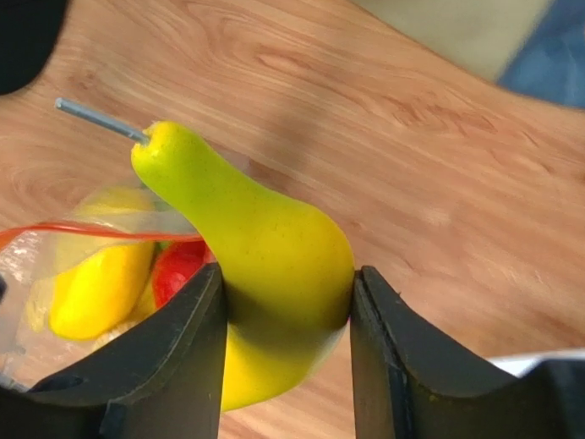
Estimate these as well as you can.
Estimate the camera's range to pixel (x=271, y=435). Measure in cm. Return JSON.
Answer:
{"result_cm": 45.1}
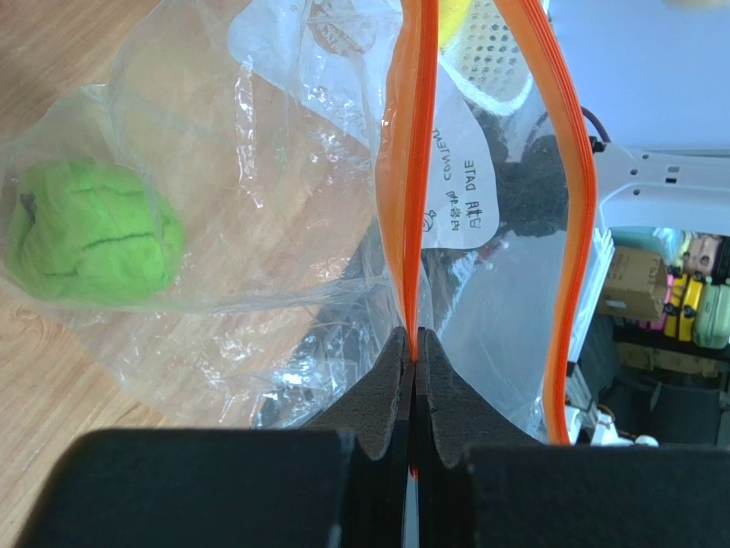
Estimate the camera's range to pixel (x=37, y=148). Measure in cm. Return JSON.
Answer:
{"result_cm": 25.3}
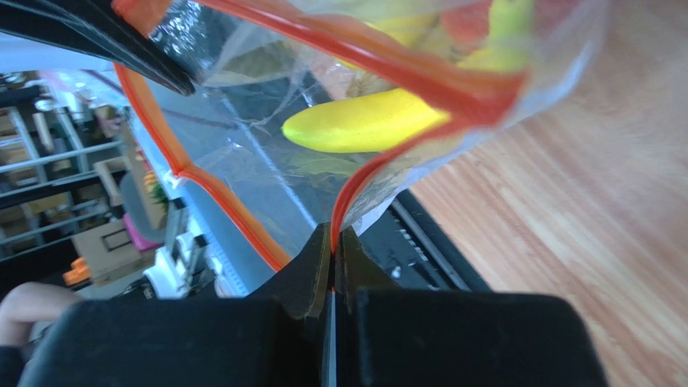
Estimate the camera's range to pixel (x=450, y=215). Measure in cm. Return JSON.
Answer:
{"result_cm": 33.6}
